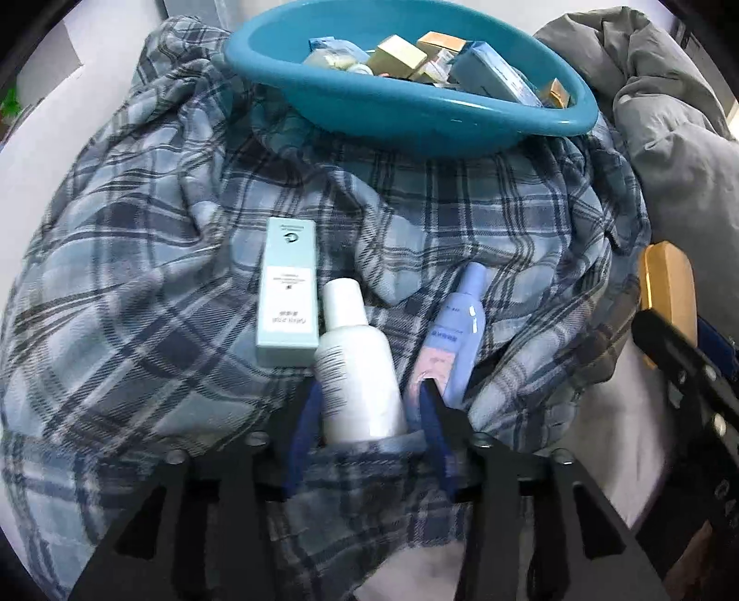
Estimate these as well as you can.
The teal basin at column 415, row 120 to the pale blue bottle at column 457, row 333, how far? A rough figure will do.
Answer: 13 centimeters.
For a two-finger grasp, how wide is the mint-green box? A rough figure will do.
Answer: 3 centimeters.
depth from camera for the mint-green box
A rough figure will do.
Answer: 13 centimeters.
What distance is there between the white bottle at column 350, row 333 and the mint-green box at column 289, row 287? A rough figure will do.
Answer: 4 centimeters.
